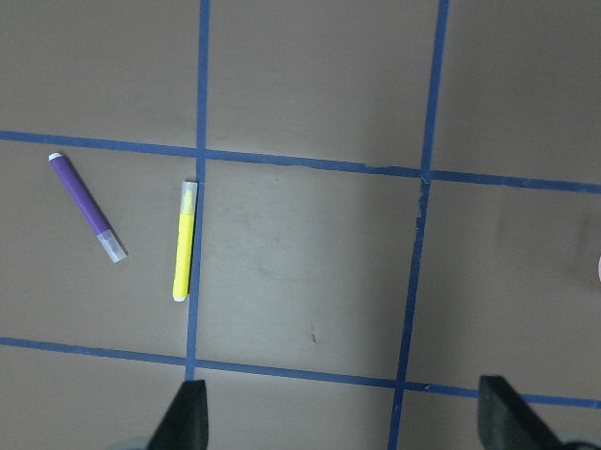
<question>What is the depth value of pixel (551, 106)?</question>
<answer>~45.5 centimetres</answer>
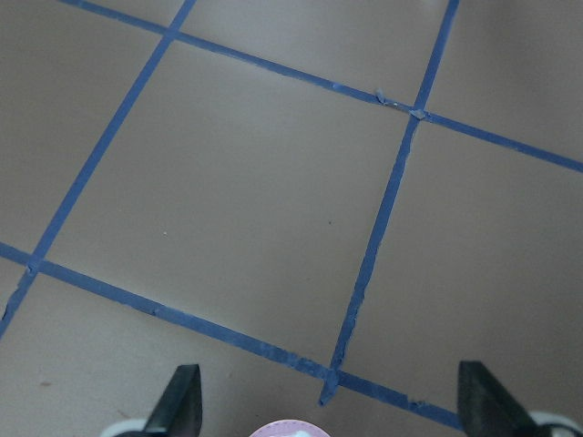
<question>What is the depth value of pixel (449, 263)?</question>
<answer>~33.8 centimetres</answer>
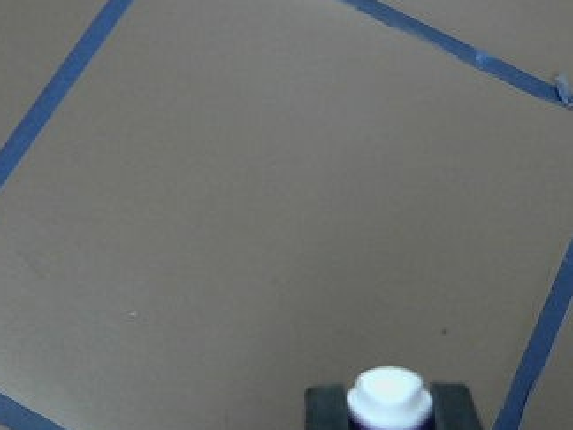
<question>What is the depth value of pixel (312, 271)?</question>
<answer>~36.2 centimetres</answer>
